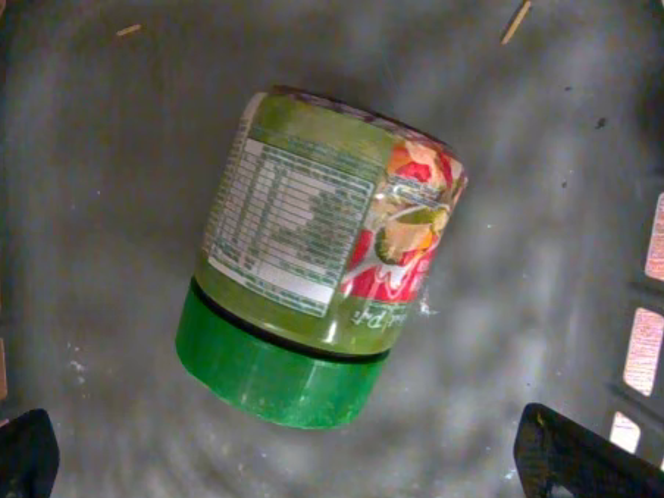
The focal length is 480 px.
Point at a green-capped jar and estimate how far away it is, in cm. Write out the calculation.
Position in the image: (341, 188)
Opposite edges: (245, 409), (369, 114)
Size in the image = √((369 − 245)² + (409 − 114)²) = 320 px
Real size ≈ 8.3 cm
Depth = focal length × real size ÷ size in the image = 480 × 8.3 ÷ 320 = 12.5 cm
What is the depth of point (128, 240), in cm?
19.9
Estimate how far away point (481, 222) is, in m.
0.174
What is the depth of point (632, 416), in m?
0.152
